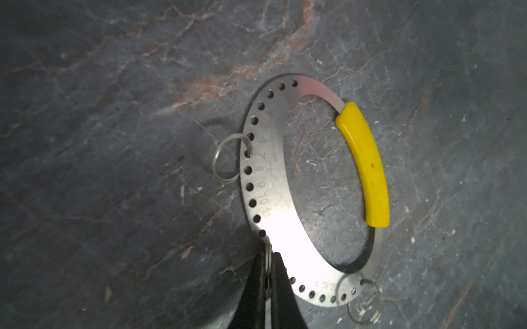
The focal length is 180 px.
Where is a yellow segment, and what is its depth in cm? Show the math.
Position in the image: (352, 125)
Edge pixels: (346, 103), (385, 227)
Apparent span = √((385 - 346)² + (227 - 103)²) = 130 px
Actual span ≈ 8.1 cm
Depth = focal length · actual span / apparent span = 180 · 8.1 / 130 = 11.2 cm
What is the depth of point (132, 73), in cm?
7.9
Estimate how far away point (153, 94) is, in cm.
8.2
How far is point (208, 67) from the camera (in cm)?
8.9
